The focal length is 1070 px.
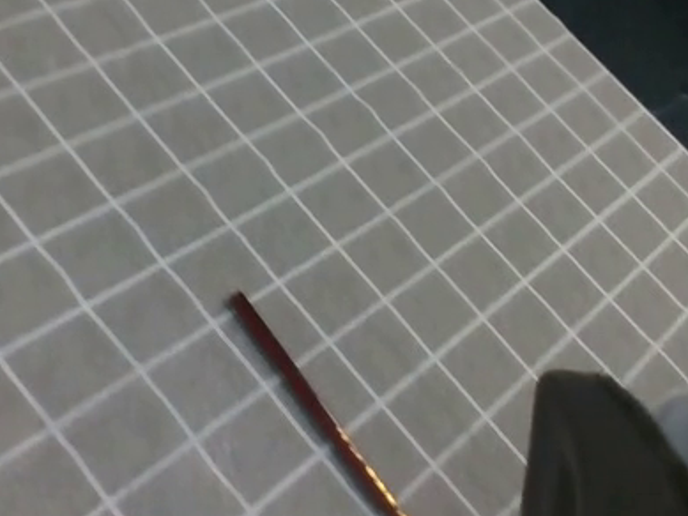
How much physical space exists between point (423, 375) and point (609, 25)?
204.2 cm

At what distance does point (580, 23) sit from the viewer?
237.5cm

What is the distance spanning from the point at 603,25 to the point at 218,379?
2112 mm

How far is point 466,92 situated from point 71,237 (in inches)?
11.96

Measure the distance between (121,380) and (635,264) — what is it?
0.350 m

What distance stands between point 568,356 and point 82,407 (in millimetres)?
279

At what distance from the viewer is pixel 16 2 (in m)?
0.548

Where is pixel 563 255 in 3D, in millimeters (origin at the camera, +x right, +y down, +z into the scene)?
(128, -2, 642)

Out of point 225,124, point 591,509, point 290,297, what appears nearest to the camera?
point 591,509

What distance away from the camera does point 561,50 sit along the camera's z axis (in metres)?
0.767

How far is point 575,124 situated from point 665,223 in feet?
0.281

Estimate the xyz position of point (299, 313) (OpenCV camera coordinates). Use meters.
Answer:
(-0.022, 0.027, 0.523)

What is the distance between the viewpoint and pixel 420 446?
513 mm

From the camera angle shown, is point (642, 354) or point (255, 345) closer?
point (255, 345)

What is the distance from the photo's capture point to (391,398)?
20.53 inches

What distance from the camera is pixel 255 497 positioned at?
17.91 inches

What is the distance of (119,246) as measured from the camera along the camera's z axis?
0.493 meters

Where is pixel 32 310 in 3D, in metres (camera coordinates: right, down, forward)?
(-0.133, 0.023, 0.452)

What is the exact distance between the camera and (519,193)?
0.655 meters

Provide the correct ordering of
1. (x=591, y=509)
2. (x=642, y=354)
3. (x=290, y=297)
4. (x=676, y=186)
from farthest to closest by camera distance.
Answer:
(x=676, y=186), (x=642, y=354), (x=290, y=297), (x=591, y=509)

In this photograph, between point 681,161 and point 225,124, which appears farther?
point 681,161

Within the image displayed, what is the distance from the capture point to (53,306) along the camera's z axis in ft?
1.504
